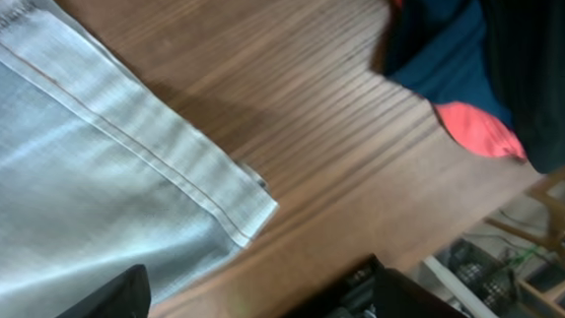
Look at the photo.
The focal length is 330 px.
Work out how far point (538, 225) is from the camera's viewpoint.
about 1.720 m
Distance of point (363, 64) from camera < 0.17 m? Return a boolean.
false
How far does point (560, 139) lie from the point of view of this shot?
about 0.262 m
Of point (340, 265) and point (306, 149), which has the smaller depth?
point (306, 149)
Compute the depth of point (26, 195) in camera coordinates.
about 0.174 m
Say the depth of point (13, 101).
about 0.158 m
